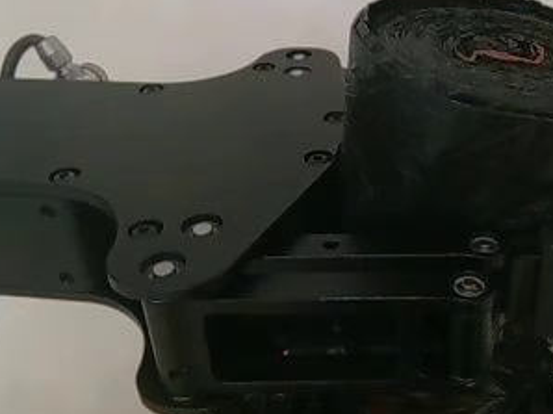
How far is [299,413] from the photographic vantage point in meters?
0.143

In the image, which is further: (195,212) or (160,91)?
(160,91)

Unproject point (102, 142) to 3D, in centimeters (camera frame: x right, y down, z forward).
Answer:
(-3.2, -1.2, 14.1)

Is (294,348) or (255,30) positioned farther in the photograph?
(255,30)

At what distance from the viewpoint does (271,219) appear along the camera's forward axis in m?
0.126

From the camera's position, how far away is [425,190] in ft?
0.395

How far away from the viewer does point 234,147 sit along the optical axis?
135 mm

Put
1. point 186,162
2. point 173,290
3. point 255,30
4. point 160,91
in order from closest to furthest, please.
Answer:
point 173,290, point 186,162, point 160,91, point 255,30

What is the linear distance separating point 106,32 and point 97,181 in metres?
0.298

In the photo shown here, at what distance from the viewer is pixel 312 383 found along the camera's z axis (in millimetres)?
125

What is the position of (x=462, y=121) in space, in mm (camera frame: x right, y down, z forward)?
(25, -12, 97)

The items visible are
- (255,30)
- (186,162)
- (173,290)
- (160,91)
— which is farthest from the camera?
(255,30)

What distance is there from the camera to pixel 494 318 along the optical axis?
118 mm

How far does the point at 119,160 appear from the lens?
13.4 cm

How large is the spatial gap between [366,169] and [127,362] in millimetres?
325

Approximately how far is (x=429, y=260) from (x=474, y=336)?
0.014 metres

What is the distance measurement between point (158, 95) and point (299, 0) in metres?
0.141

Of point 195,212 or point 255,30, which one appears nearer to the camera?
point 195,212

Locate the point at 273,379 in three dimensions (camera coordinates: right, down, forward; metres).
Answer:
(0.000, 0.029, 0.126)

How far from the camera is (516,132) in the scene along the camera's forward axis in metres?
0.095

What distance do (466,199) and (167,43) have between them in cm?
26.9

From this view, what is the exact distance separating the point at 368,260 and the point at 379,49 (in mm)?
36

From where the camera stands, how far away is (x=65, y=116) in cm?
15.3
